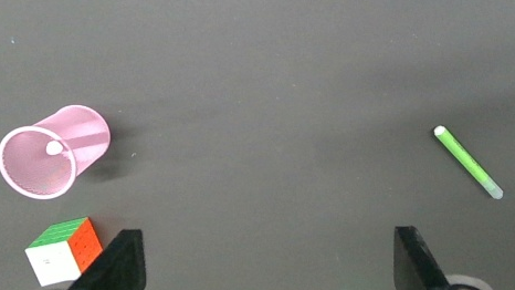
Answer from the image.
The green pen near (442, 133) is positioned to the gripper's right.
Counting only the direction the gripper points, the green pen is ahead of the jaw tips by 0.385 meters.
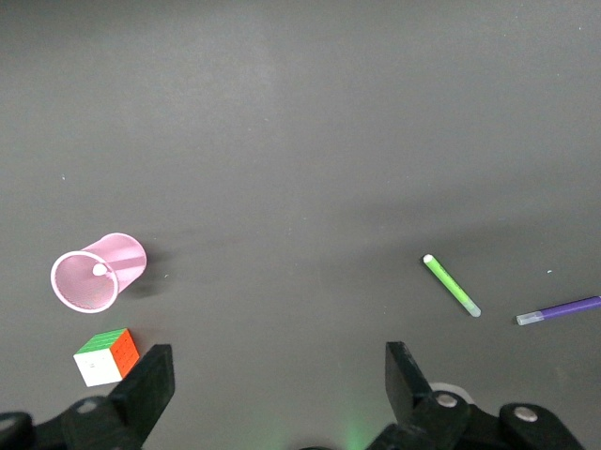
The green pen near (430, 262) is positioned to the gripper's right.
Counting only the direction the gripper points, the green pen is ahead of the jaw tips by 0.384 meters.
